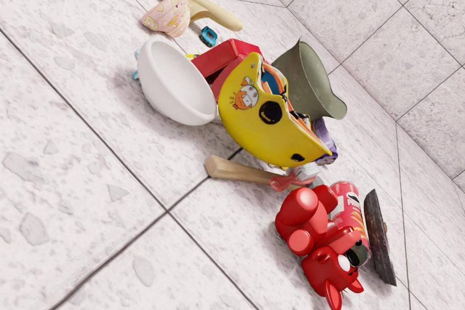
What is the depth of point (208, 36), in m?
1.291
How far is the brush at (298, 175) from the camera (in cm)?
90.8
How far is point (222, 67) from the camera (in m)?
1.018
